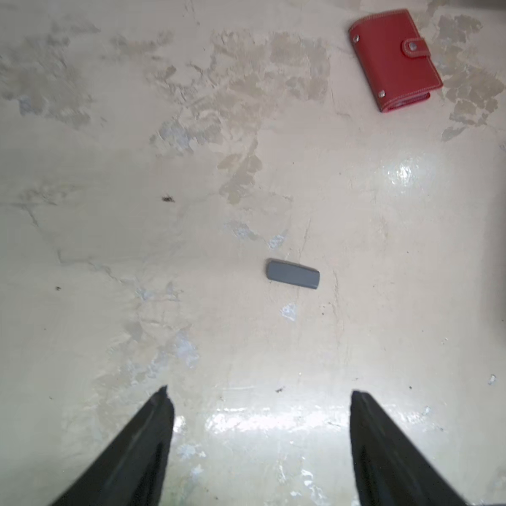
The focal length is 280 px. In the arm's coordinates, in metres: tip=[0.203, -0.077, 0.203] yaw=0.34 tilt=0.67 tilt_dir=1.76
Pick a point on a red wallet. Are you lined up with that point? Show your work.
Red wallet: pixel (391, 46)
Spot straight below the gripper: (246, 341)
Offset right in the image ≈ 0.166 m
Offset up in the image ≈ 0.309 m
Image right, in the arm's axes = (cos(yaw), sin(yaw)) = (cos(0.34), sin(0.34)) = (0.943, 0.333)
Image up, in the arm's axes = (-sin(yaw), cos(yaw)) = (-0.333, 0.943)
Move = offset right * image right + offset up * image up = 0.166 * (0.943, 0.333) + 0.309 * (-0.333, 0.943) = (0.054, 0.347) m
Goal = tip + move = (0.203, -0.077) + (0.054, 0.347) = (0.257, 0.270) m
Length of the move = sqrt(0.054^2 + 0.347^2) = 0.351 m
Lined up (within 0.02 m)? 0.351 >= 0.02, so no
